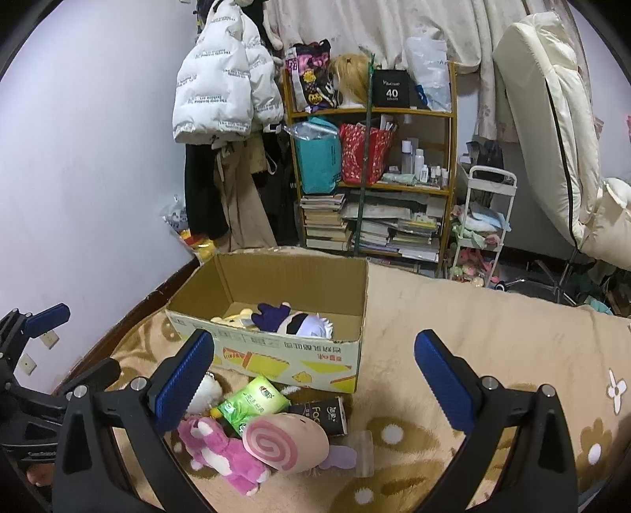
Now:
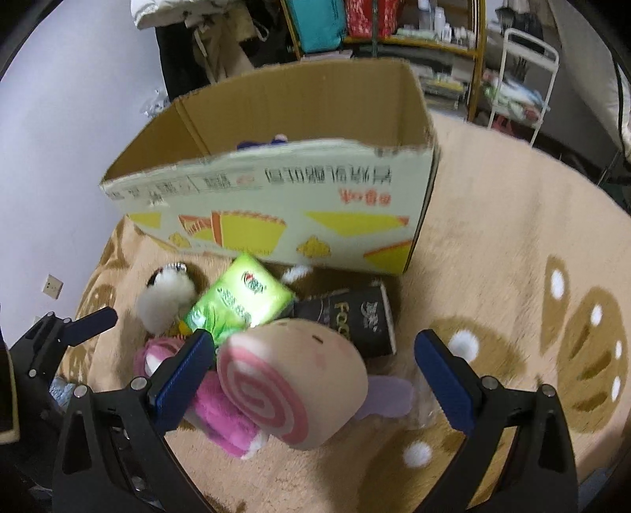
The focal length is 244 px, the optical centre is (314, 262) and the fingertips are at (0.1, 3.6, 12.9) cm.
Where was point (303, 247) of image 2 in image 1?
[296, 376]
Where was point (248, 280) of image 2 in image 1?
[263, 391]
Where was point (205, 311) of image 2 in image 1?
[234, 404]
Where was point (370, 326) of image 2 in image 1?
[331, 419]
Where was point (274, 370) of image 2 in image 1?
[282, 431]
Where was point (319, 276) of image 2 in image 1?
[304, 391]
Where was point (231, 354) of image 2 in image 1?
[256, 425]
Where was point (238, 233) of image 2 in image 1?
[259, 364]
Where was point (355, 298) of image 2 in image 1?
[324, 405]
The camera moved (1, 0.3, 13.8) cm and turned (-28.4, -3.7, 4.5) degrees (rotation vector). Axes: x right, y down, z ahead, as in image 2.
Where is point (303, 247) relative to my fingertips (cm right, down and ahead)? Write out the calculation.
Same point in image 1: (296, 376)
Lens distortion: too large to triangulate
Depth by eye ~ 16.2 cm
Right of the camera = (x - centre x) * depth / focal length = (303 - 314) * 16.2 / 244 = -0.7 cm
Down from the camera = (y - centre y) * depth / focal length = (247 - 262) * 16.2 / 244 = -1.0 cm
Offset = (right, down, depth) - fingertips = (-0.7, -1.0, 16.2) - (0.1, 3.6, 12.9) = (-0.8, -4.6, 3.3) cm
Between the fingers? no
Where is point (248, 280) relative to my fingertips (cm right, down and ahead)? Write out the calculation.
Same point in image 1: (263, 391)
Lens distortion: too large to triangulate
Depth by eye ~ 16.4 cm
Right of the camera = (x - centre x) * depth / focal length = (248 - 314) * 16.4 / 244 = -4.4 cm
Down from the camera = (y - centre y) * depth / focal length = (280 - 262) * 16.4 / 244 = 1.2 cm
Offset = (right, down, depth) - fingertips = (-4.4, 1.2, 16.4) - (0.1, 3.6, 12.9) = (-4.5, -2.4, 3.5) cm
Between the fingers? no
